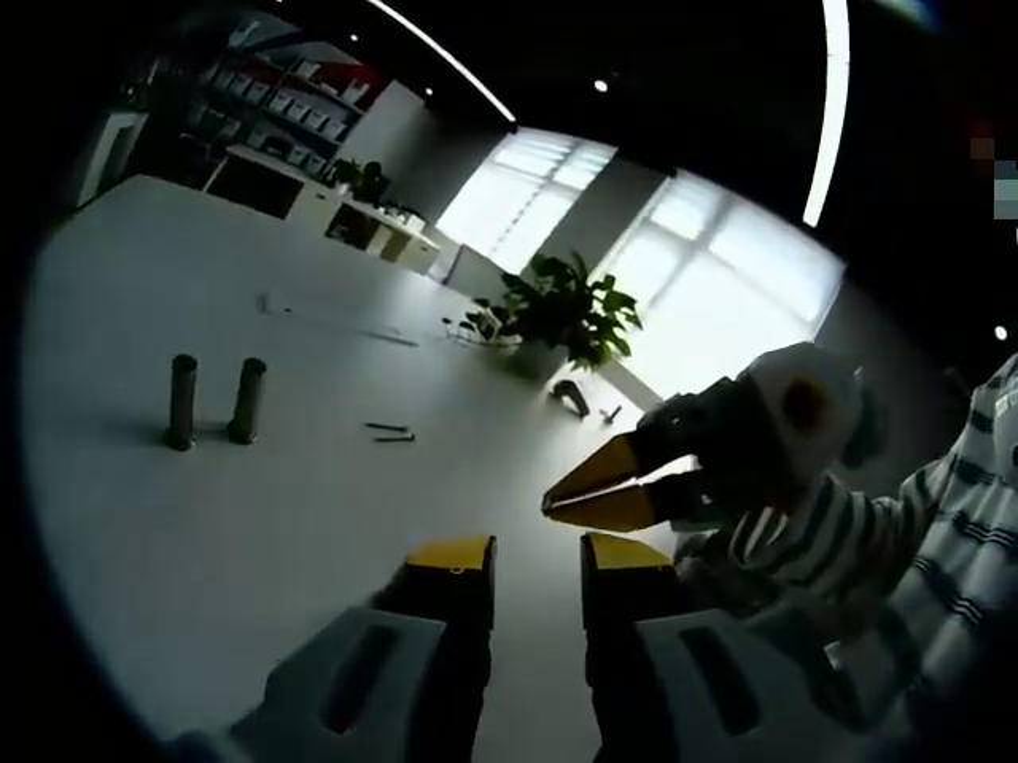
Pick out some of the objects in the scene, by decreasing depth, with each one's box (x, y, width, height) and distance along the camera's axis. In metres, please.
- white cabinet: [398, 238, 43, 37]; 2.966 m
- green potted plant: [352, 161, 35, 44]; 2.823 m
- green potted plant: [324, 159, 39, 33]; 2.289 m
- white cabinet: [285, 183, 57, 52]; 2.001 m
- green potted plant: [460, 253, 183, 129]; 0.859 m
- metal cylinder: [227, 358, 40, 87]; 0.176 m

